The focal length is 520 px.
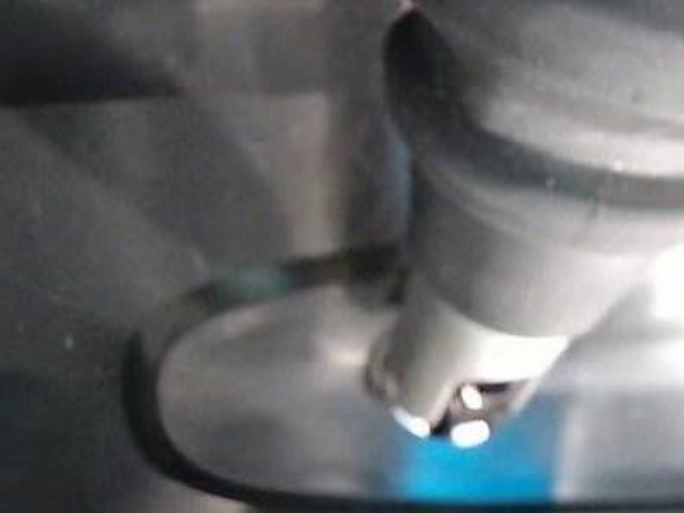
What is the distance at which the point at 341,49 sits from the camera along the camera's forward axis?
9.1cm

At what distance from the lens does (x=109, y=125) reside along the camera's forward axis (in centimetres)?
9.7

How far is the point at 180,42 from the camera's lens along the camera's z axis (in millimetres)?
88

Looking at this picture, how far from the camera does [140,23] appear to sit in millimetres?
86

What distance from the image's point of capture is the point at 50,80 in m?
0.091

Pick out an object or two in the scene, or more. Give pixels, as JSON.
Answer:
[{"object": "digit", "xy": [550, 206]}]
